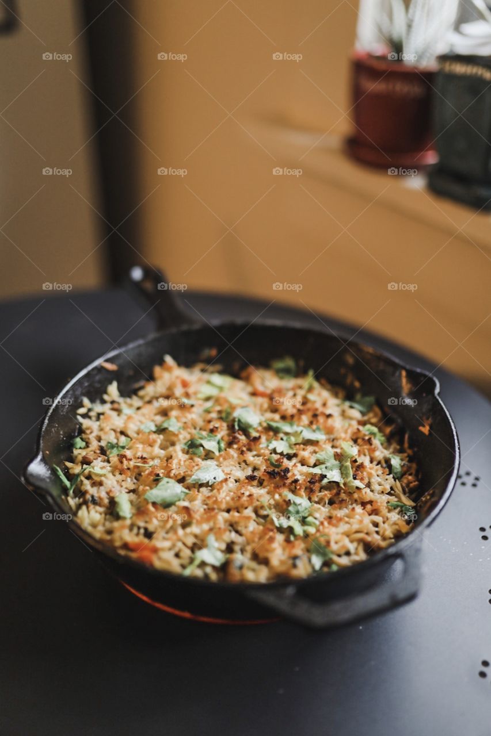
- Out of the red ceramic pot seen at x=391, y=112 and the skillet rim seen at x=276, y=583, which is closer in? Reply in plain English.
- Comparing the red ceramic pot seen at x=391, y=112 and the skillet rim seen at x=276, y=583, the smaller distance from the camera belongs to the skillet rim.
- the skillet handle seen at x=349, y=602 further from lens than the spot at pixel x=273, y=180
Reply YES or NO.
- NO
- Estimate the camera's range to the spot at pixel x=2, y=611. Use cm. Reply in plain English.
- In camera coordinates, the spot at pixel x=2, y=611 has a depth of 66.6 cm.
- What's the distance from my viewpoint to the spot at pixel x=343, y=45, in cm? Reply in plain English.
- Seen from the camera, the spot at pixel x=343, y=45 lies at a depth of 116.8 cm.
